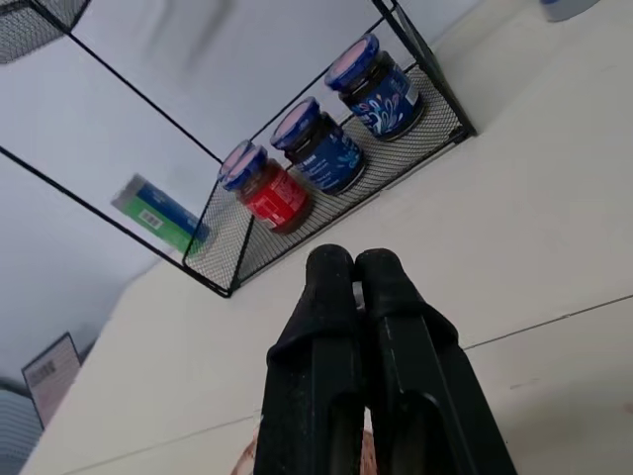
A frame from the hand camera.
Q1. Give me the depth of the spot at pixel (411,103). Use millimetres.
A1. Approx. 349 millimetres.

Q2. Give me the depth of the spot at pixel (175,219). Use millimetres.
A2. Approx. 559 millimetres.

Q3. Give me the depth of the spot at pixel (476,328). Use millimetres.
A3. Approx. 193 millimetres.

